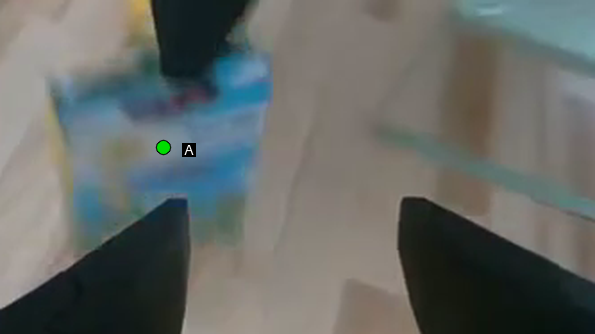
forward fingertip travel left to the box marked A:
9.5 cm
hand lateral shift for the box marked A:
4.1 cm to the left
